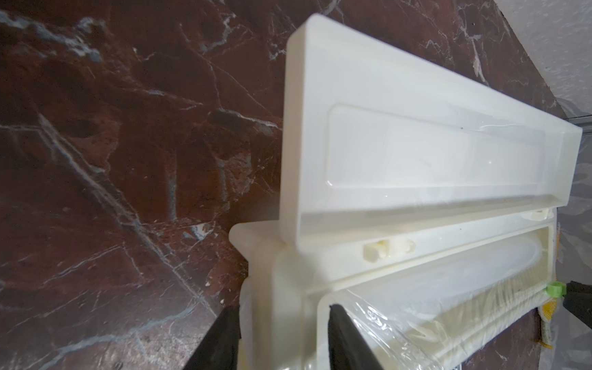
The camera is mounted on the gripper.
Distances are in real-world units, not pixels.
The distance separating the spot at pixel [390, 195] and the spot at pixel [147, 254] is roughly 13.3 cm.
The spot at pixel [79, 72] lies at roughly 10.8 cm from the camera.
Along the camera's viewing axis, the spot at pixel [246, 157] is 15.5 cm out.
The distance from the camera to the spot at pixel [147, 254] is 12.5 cm.
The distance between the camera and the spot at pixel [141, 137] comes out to 12.2 cm.
